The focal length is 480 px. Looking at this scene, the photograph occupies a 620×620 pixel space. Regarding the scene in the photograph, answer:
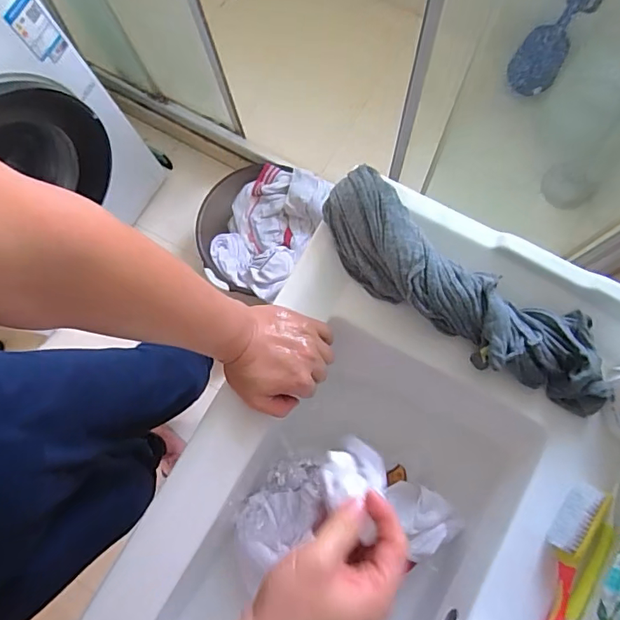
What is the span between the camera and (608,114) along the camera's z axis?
4.104 ft

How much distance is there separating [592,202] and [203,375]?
117.8 cm

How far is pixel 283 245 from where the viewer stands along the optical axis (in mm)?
1331

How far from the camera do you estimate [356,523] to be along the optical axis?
0.364m

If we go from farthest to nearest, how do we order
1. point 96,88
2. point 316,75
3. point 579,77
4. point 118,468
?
point 316,75 > point 579,77 > point 96,88 > point 118,468

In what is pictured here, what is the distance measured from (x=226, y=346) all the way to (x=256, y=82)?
5.212 feet

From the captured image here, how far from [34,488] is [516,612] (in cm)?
51.4

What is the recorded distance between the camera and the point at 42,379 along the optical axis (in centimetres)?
58.0

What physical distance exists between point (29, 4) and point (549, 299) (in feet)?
3.132

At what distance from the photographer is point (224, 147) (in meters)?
1.434

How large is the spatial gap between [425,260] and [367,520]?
262 millimetres

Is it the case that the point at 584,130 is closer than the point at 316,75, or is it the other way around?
the point at 584,130

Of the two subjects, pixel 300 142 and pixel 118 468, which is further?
pixel 300 142

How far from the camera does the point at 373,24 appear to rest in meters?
1.557

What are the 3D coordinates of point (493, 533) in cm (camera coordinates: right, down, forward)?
(21.1, 25.7, 54.8)

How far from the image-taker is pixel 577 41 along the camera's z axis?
1.219 meters

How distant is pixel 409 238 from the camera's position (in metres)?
0.504

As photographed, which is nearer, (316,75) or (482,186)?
(482,186)

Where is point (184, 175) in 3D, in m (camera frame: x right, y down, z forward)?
(-0.392, -0.422, 1.533)

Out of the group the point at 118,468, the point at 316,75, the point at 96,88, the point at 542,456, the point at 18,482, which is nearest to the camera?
the point at 18,482

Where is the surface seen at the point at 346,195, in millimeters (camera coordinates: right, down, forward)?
(40, -126, 530)

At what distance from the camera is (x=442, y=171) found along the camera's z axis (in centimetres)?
158.3

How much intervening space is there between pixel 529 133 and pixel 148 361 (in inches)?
49.24
